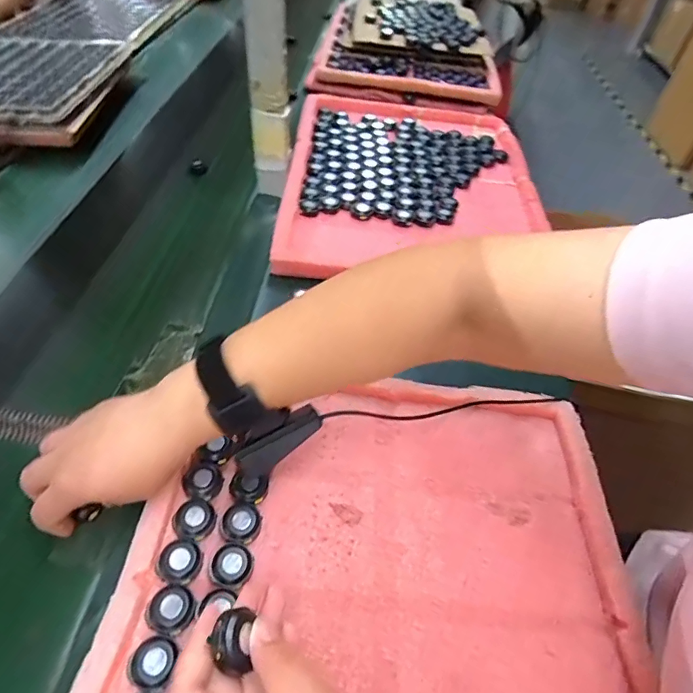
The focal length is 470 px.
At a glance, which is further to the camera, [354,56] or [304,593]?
[354,56]

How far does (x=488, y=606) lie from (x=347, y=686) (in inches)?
4.62

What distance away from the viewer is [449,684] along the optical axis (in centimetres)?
31.0

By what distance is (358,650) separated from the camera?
0.318m

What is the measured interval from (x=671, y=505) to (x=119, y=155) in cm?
120.0

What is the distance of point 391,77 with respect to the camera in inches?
38.08

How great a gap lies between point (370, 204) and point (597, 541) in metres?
0.497

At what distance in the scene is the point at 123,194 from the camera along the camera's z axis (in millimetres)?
920

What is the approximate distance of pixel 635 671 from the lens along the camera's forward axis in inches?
12.77

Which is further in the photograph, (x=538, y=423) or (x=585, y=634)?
(x=538, y=423)

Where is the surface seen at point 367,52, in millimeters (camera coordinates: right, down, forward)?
(44, -633, 1005)

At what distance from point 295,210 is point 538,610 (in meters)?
0.535

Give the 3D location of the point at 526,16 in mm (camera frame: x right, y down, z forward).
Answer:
(766, -1407, 1990)

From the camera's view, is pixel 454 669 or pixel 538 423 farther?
pixel 538 423

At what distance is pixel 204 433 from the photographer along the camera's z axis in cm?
31.3

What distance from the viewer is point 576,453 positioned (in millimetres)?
440

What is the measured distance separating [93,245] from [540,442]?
811mm

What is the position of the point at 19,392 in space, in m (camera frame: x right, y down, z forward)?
(-0.448, 0.062, 0.639)

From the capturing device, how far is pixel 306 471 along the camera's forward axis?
1.323ft

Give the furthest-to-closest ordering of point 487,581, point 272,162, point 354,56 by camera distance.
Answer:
point 354,56 > point 272,162 > point 487,581

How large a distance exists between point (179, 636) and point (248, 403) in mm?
158

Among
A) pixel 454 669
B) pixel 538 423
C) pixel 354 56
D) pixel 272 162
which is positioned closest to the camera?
pixel 454 669

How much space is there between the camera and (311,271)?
22.70 inches
